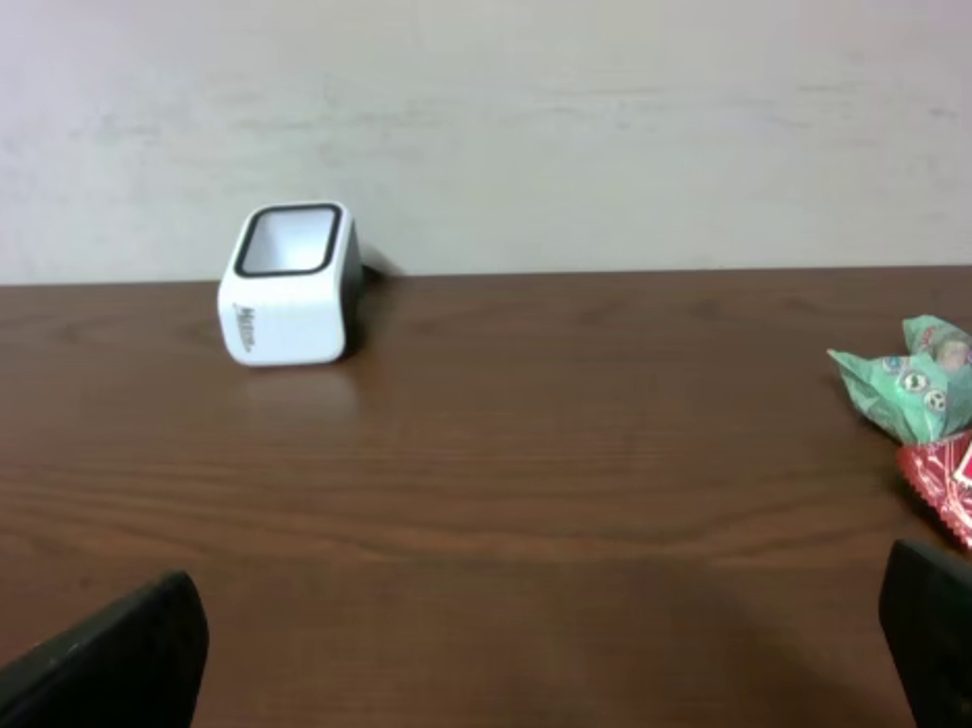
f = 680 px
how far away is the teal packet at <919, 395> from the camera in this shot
Looks like 0.366 meters.

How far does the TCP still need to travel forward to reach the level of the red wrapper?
Approx. 0.192 meters.

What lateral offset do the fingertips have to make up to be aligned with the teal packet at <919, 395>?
I'd say 0.214 meters to the right.

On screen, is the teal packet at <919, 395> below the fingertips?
No.

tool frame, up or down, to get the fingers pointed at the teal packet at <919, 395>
Shift down.

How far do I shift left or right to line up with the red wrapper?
I'd say 0.201 meters to the right.

